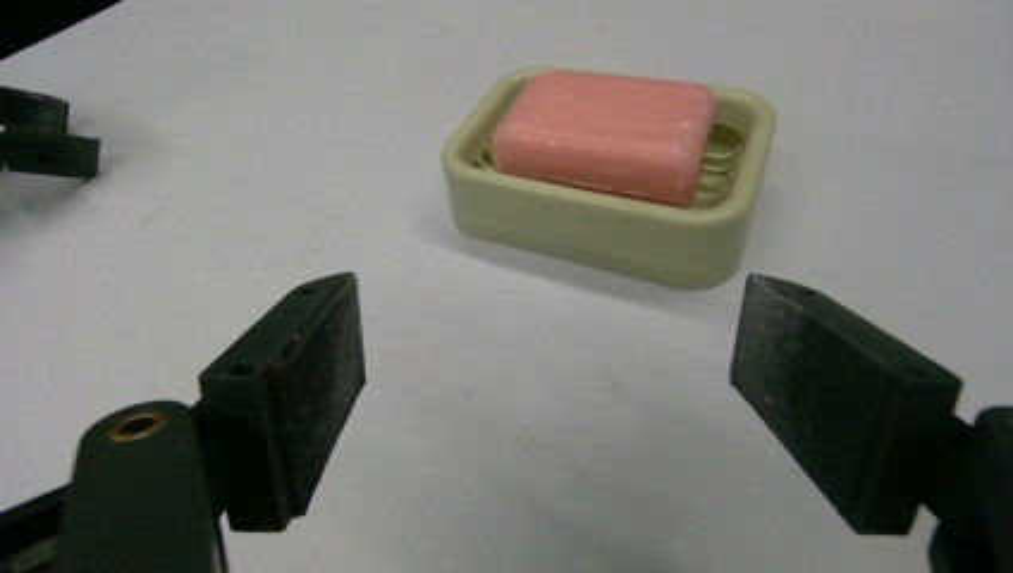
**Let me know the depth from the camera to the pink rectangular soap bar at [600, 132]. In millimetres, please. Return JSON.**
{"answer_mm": 187}

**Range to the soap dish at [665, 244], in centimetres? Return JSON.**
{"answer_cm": 18.2}

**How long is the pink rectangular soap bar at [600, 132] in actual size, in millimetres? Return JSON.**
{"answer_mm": 73}

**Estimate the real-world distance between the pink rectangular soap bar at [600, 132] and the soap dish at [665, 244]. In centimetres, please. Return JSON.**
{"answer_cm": 4.7}

